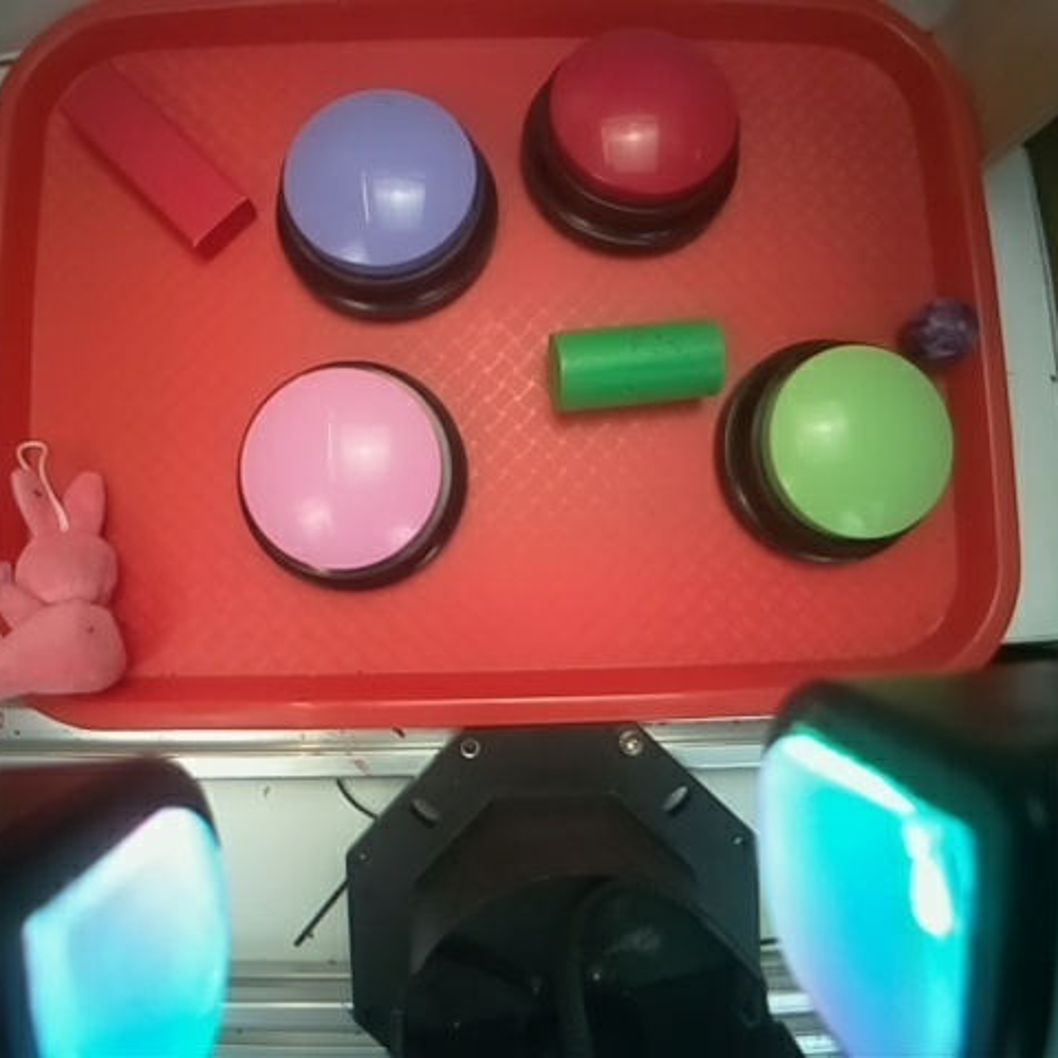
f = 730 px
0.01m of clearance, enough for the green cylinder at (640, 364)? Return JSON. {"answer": false}
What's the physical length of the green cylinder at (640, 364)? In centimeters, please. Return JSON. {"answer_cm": 6.4}
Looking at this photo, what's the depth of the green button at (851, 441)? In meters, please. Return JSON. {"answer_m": 0.253}
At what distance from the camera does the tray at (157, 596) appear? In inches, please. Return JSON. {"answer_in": 11.1}
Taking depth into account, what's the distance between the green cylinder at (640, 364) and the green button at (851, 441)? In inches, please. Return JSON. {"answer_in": 3.1}
